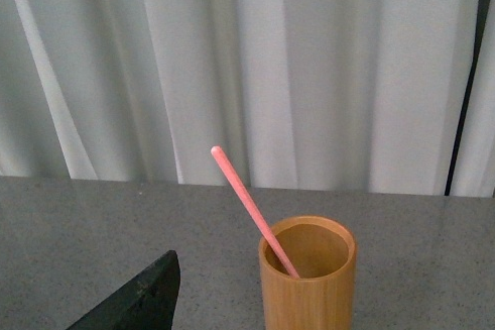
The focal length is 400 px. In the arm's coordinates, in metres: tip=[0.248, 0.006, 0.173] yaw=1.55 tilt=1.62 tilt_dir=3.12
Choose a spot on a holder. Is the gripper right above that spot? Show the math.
Holder: pixel (305, 300)
Spot straight below the gripper: below the picture
Error right in the picture ~ -0.010 m
Error up in the picture ~ 0.149 m
Picture right, in the arm's axes = (cos(yaw), sin(yaw)) = (cos(1.55), sin(1.55)) = (0.021, 1.000)
Picture up, in the arm's axes = (-sin(yaw), cos(yaw)) = (-1.000, 0.021)
Move = error right * picture right + error up * picture up = -0.010 * (0.021, 1.000) + 0.149 * (-1.000, 0.021) = (-0.149, -0.007) m
New position = tip + move = (0.248, 0.006) + (-0.149, -0.007) = (0.099, -0.001) m
Length of the move = sqrt((-0.149)**2 + (-0.007)**2) = 0.149 m
Lined up (within 0.02 m)? 0.149 >= 0.02, so no
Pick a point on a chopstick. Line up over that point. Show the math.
Chopstick: pixel (251, 209)
Spot straight below the gripper: below the picture
Error right in the picture ~ -0.052 m
Error up in the picture ~ 0.193 m
Picture right, in the arm's axes = (cos(yaw), sin(yaw)) = (cos(1.55), sin(1.55)) = (0.021, 1.000)
Picture up, in the arm's axes = (-sin(yaw), cos(yaw)) = (-1.000, 0.021)
Move = error right * picture right + error up * picture up = -0.052 * (0.021, 1.000) + 0.193 * (-1.000, 0.021) = (-0.194, -0.048) m
New position = tip + move = (0.248, 0.006) + (-0.194, -0.048) = (0.054, -0.042) m
Length of the move = sqrt((-0.194)**2 + (-0.048)**2) = 0.200 m
Lined up before moving (within 0.02 m)? 0.200 >= 0.02, so no
